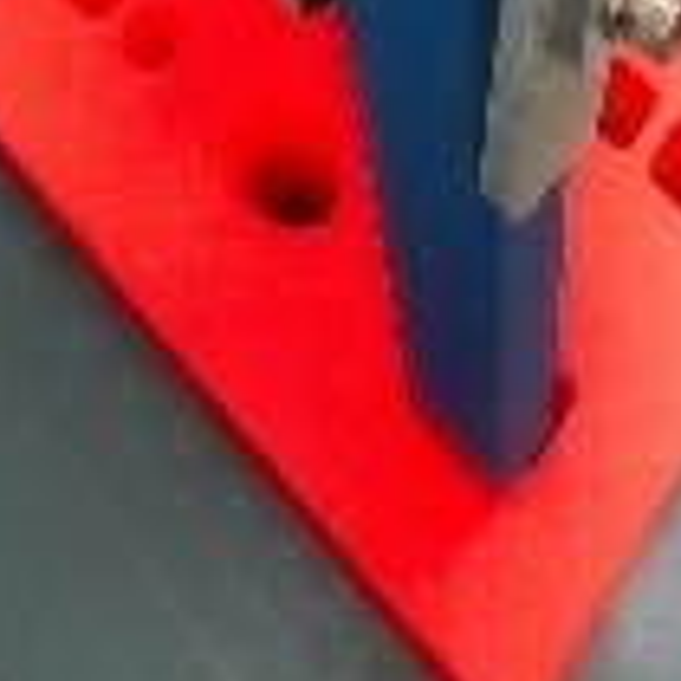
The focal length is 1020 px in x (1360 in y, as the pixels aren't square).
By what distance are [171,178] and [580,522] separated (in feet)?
0.43

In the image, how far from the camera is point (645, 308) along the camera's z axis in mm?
260

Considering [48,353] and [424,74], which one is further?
[48,353]

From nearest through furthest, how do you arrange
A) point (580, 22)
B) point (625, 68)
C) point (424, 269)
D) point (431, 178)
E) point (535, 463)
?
point (580, 22)
point (431, 178)
point (424, 269)
point (535, 463)
point (625, 68)

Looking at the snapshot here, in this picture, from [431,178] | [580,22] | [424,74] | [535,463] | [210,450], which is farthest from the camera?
[210,450]

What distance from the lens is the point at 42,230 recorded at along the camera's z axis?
0.34 m

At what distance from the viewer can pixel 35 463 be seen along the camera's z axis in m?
0.32

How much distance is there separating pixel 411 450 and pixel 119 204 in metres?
0.10

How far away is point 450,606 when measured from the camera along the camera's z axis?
0.24 m

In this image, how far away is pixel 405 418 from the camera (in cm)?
25.9

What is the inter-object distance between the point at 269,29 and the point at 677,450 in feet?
0.47

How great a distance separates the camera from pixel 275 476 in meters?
0.27

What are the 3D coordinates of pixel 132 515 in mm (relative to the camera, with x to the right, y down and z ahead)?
(-62, 39, 310)

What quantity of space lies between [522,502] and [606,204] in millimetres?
66

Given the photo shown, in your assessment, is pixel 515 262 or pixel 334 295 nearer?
pixel 515 262

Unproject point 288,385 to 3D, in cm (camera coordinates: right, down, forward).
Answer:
(-1.3, 0.8, 26.4)

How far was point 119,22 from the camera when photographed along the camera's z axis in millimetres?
300

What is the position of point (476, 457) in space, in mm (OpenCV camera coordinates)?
(32, 20, 238)

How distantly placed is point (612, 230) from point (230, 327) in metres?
0.10

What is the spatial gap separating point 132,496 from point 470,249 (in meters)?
0.17

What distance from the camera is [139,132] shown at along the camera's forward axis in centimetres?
28.9

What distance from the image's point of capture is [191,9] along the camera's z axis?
29.9 cm

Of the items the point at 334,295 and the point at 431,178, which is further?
the point at 334,295
